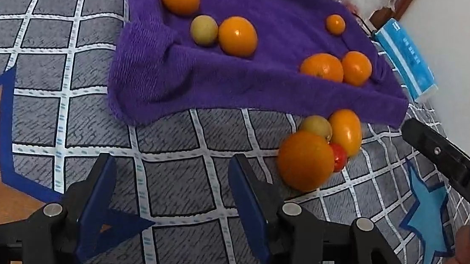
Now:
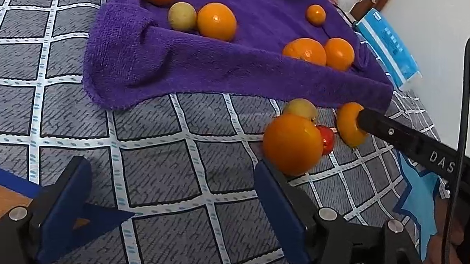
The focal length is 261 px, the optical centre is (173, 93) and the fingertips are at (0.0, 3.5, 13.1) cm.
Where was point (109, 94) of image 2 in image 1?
[132, 110]
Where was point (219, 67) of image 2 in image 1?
[238, 84]
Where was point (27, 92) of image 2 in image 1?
[52, 103]
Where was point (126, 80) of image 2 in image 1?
[149, 96]
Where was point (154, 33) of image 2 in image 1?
[177, 51]
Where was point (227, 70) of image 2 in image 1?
[245, 87]
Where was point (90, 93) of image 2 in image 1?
[114, 110]
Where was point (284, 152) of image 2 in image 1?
[297, 167]
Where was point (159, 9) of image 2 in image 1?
[182, 21]
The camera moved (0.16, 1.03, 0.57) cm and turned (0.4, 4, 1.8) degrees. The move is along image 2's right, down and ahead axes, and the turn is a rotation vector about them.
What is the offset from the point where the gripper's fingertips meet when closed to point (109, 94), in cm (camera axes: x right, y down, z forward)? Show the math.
Same point in image 1: (132, 110)
Lens distortion: small
With the camera's turn undone = (132, 110) rotated by (-0.4, -4, -1.8) degrees = (114, 114)
Disparity in y = 114 − 94 = 20 px
Pixels from centre = 114 − 93 = 21 px
Depth = (focal length × move down − pixels from centre × move ahead) ÷ disparity = (261 × 1.03 − 21 × 0.57) ÷ 20 = (268.83 − 11.97) ÷ 20 = 256.86 ÷ 20 = 12.8 cm
Right of the camera = (x − centre x) × depth ÷ focal length = (109 − 173) × 12.8 ÷ 261 = -3.1 cm
Down from the camera = (y − centre y) × depth ÷ focal length = (94 − 93) × 12.8 ÷ 261 = 0.0 cm
Offset = (right, down, depth) − fingertips = (-3.1, 0.0, 12.8) − (0.0, 3.5, 13.1) = (-3.1, -3.5, -0.3) cm
Between the fingers? no
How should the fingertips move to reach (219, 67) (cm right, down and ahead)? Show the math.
Same point in image 1: (238, 84)
Lens distortion: small
With the camera's turn undone = (238, 84) rotated by (-0.4, -4, -1.8) degrees = (219, 84)
Disparity in y = 84 − 67 = 17 px
Pixels from centre = 84 − 93 = -9 px
Depth = (focal length × move down − pixels from centre × move ahead) ÷ disparity = (261 × 1.03 − (-9) × 0.57) ÷ 17 = (268.83 − (-5.13)) ÷ 17 = 273.96 ÷ 17 = 16.1 cm
Right of the camera = (x − centre x) × depth ÷ focal length = (219 − 173) × 16.1 ÷ 261 = 2.8 cm
Down from the camera = (y − centre y) × depth ÷ focal length = (67 − 93) × 16.1 ÷ 261 = -1.6 cm
Offset = (right, down, depth) − fingertips = (2.8, -1.6, 16.1) − (0.0, 3.5, 13.1) = (2.8, -5.1, 3.0) cm
Between the fingers? no
